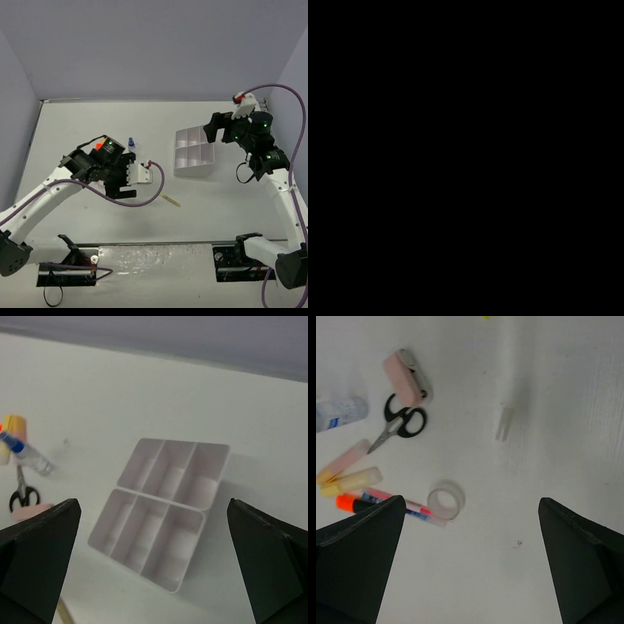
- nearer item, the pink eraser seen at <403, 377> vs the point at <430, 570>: The pink eraser seen at <403, 377>
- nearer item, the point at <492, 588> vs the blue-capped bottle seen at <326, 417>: The blue-capped bottle seen at <326, 417>
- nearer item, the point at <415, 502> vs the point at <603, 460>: The point at <603, 460>
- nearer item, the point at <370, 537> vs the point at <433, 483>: The point at <370, 537>
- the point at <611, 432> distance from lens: 27 cm
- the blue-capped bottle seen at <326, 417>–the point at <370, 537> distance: 23 cm
